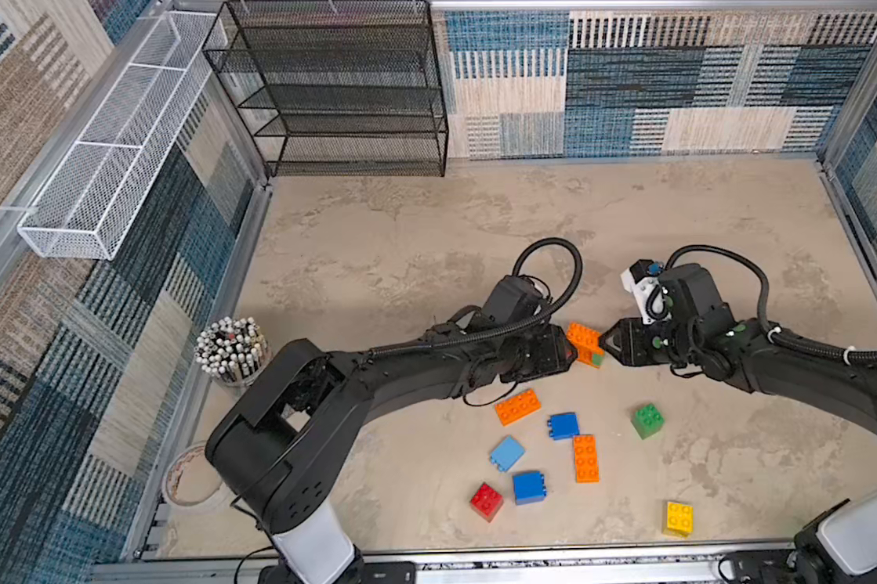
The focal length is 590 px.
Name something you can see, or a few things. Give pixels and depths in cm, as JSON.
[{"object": "dark green lego brick", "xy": [648, 419], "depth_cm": 85.8}, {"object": "orange lego brick upright", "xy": [585, 463], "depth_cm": 84.9}, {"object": "yellow lego brick", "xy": [680, 520], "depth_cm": 77.2}, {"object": "blue lego brick", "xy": [530, 486], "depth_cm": 82.1}, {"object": "black wire mesh shelf", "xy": [323, 86], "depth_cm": 112.0}, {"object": "blue lego brick", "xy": [564, 426], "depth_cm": 89.5}]
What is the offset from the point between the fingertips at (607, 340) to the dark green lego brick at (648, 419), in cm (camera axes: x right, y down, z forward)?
5.1, 10.3, -5.3
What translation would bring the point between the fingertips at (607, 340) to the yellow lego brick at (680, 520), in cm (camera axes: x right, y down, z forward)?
7.5, 20.5, -14.0
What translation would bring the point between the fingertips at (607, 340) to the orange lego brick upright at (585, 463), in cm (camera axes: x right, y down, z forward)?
-4.0, 16.3, -6.2
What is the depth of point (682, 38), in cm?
106.4
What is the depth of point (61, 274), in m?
0.735
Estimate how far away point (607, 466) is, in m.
0.856
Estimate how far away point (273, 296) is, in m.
1.042
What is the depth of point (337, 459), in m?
0.481
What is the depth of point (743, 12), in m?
1.026
